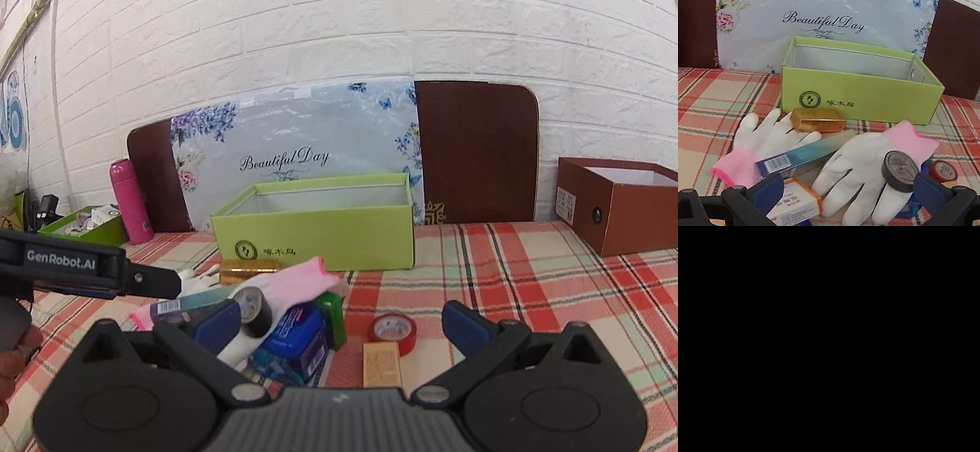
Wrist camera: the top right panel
Operator: Looking at the picture, what's the actual width of the gold box located at (817, 119)? In cm, please. Number only.
Robot: 3.5
Operator: camera to the light green open box located at (861, 95) distance pls
In cm, please. Number only.
Robot: 37.5
Operator: From where this photo was taken, how far away is the gold box located at (817, 119)? In cm, please. Number only.
Robot: 34.0
Operator: Tell me the distance from the viewpoint to the long teal box located at (802, 156). In cm, please. Number only.
Robot: 26.8
Operator: how long the gold box located at (817, 119) in real life
In cm, please. Number only.
Robot: 8.7
Operator: What is the true 3D distance from the long teal box located at (802, 156) to the light green open box located at (861, 95)? In cm, please. Number only.
Robot: 15.5
